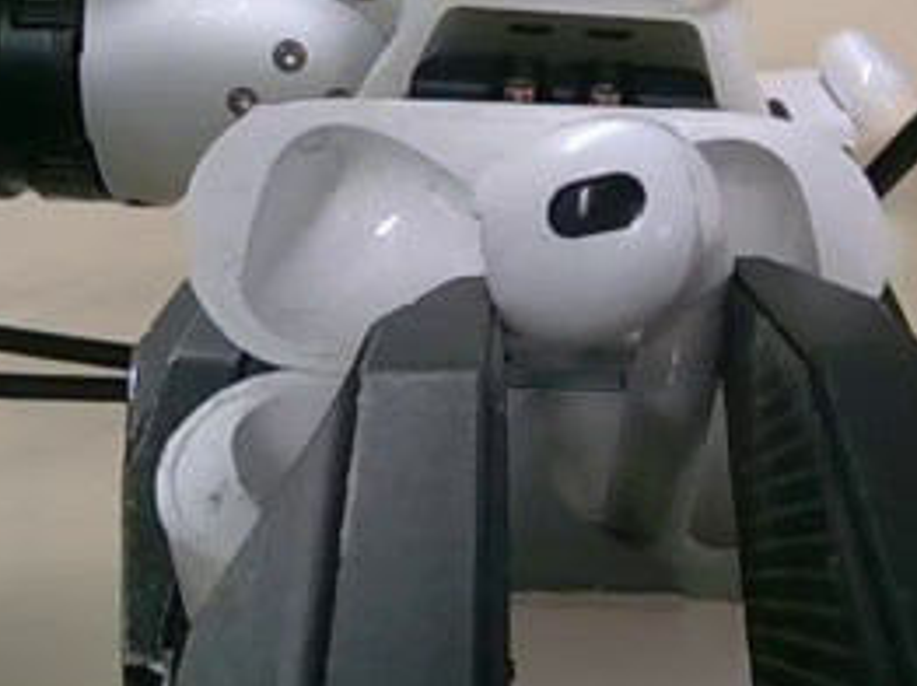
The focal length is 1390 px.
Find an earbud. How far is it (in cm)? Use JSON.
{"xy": [603, 215], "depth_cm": 9.4}
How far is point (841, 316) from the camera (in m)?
0.09
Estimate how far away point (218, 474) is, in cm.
11.2
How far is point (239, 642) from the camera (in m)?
0.06
